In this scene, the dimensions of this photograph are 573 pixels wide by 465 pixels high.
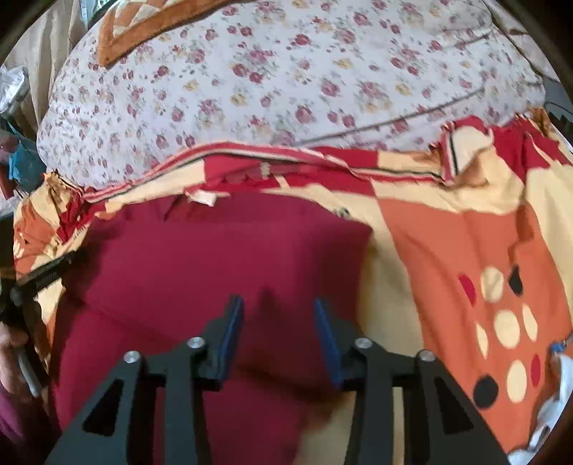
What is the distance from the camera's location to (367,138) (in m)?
0.281

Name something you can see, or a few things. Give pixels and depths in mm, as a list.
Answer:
- bulky floral quilt [286, 89]: 270 mm

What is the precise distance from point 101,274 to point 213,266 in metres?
0.162

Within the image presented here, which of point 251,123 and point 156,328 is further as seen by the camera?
point 251,123

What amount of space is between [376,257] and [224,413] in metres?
0.179

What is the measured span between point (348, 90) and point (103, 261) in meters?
0.413

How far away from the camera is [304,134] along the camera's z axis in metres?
0.295

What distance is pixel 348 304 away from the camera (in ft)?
0.480

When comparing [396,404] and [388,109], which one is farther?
[388,109]

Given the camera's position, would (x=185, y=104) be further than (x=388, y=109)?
Yes

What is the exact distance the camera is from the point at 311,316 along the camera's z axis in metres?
0.137

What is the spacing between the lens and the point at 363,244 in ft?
0.584

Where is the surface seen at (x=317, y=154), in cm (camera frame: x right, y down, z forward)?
(5.4, -12.2, 27.6)

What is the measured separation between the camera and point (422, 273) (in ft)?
0.528

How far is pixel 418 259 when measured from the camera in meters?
0.171

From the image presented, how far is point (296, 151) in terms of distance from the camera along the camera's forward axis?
283 mm

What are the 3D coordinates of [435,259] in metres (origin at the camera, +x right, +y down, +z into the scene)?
(0.148, 0.014, 0.166)

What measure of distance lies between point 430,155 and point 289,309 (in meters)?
0.315
